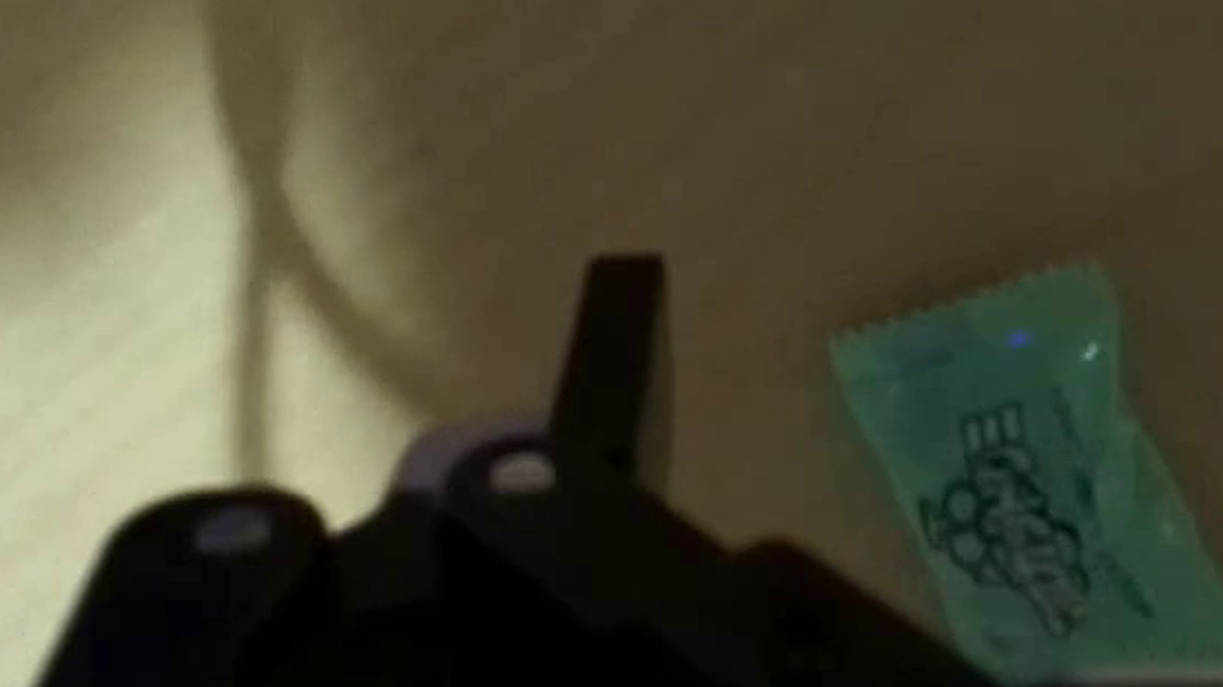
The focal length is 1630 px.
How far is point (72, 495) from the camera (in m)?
0.236
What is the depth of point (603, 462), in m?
0.119
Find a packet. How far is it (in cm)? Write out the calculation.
Location: (1037, 493)
Endpoints: (920, 557), (1156, 454)
Size in pixels = sqrt((1156 - 920)^2 + (557 - 454)^2) = 257 px
True size ≈ 3.2 cm
Depth = focal length * true size / size in pixels = 1630 * 3.2 / 257 = 20.3 cm
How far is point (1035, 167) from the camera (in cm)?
20.0
